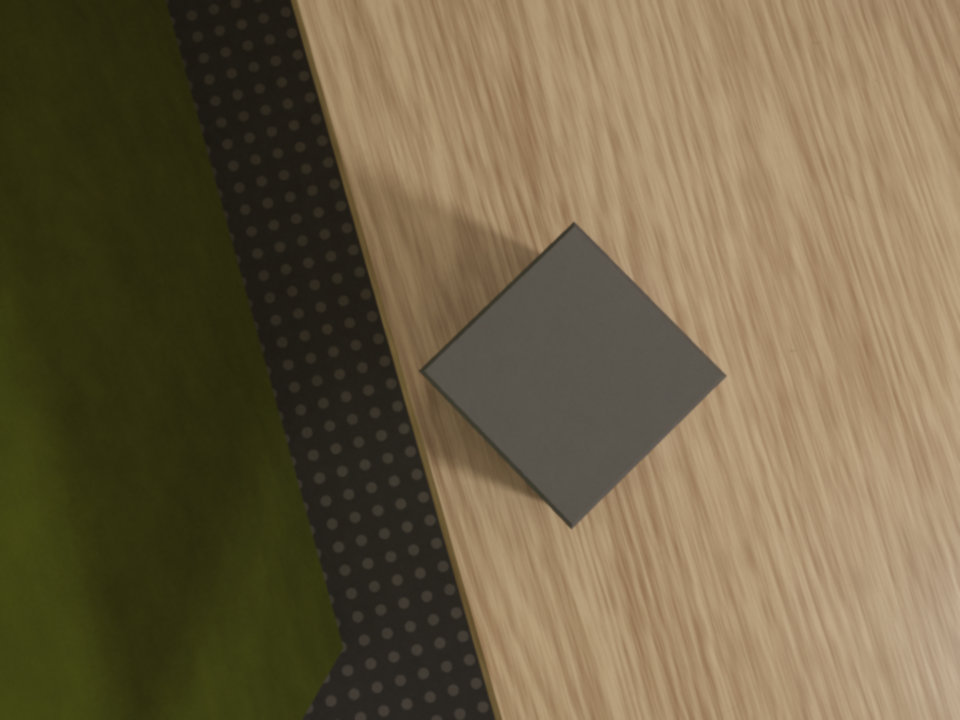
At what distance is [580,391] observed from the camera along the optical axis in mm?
191

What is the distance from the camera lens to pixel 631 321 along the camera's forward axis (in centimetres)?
19.2

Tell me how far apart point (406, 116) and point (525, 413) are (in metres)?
0.108

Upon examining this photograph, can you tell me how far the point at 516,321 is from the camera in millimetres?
192

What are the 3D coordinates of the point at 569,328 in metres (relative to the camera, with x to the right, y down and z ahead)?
(0.021, -0.007, 0.192)

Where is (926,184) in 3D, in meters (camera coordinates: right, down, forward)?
(0.134, -0.052, 0.246)

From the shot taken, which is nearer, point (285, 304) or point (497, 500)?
point (497, 500)

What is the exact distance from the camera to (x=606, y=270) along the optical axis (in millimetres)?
193

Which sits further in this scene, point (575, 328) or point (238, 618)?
point (238, 618)

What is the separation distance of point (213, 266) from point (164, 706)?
19.41 inches

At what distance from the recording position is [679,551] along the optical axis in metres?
0.239

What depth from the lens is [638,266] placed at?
0.244 meters

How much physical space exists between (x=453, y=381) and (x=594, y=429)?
0.113ft

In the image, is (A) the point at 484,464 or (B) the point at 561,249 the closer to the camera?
(B) the point at 561,249

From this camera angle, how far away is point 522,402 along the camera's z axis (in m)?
0.191

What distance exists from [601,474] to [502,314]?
0.043 m

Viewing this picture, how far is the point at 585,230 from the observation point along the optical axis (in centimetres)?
24.5
